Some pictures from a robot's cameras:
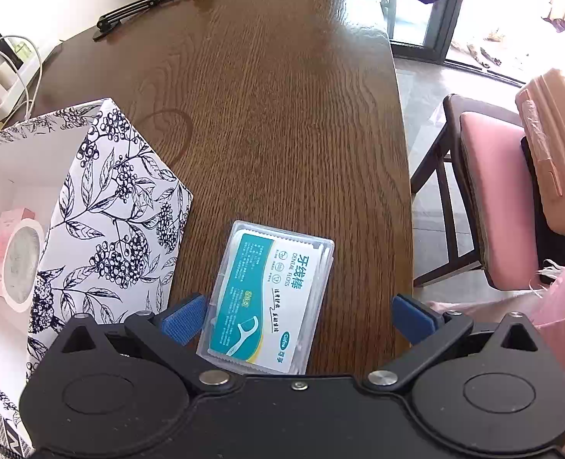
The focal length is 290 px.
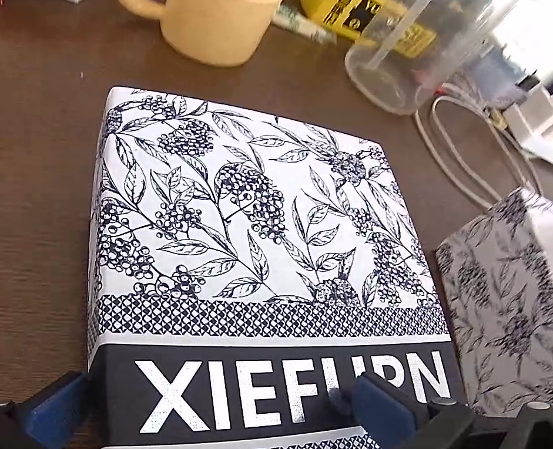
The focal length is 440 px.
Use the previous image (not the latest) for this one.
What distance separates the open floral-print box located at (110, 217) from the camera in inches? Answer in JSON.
{"estimate_in": 4.4}

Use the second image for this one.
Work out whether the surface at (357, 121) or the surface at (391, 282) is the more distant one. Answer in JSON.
{"estimate": "surface at (357, 121)"}

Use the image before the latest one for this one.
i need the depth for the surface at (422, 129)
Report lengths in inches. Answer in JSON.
{"estimate_in": 40.4}

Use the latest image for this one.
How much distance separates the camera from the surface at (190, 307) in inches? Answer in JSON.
{"estimate_in": 5.4}

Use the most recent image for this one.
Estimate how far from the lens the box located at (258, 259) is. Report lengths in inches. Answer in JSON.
{"estimate_in": 6.3}

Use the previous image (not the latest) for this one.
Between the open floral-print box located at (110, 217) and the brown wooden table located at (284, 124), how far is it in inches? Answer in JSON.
{"estimate_in": 5.5}

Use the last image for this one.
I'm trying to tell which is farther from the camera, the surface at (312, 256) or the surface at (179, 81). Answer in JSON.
{"estimate": "surface at (179, 81)"}

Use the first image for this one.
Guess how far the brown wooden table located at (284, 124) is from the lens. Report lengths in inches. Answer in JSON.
{"estimate_in": 8.0}

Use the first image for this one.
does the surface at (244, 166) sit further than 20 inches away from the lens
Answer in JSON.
{"estimate": false}

